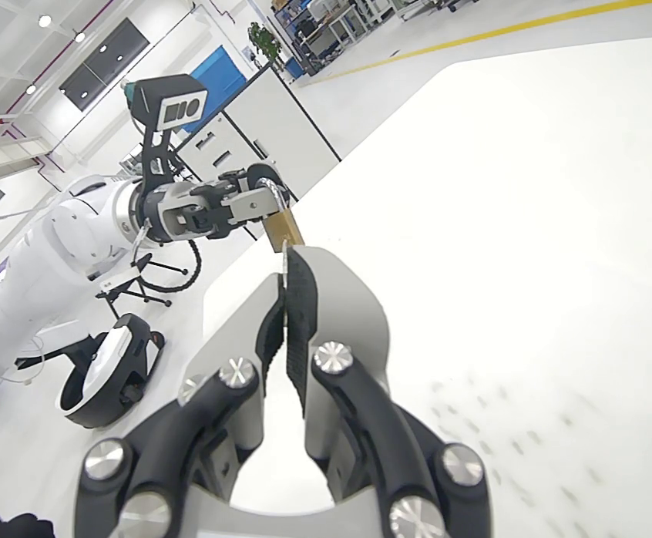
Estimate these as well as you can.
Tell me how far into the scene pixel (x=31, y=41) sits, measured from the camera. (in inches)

~191.2 inches

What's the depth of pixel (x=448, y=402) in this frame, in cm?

~23.7 centimetres

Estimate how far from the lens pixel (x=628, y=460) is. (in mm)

~166 millimetres

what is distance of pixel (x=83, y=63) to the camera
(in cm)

~548.7 centimetres

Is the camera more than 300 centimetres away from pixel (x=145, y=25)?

yes

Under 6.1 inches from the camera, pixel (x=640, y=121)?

no

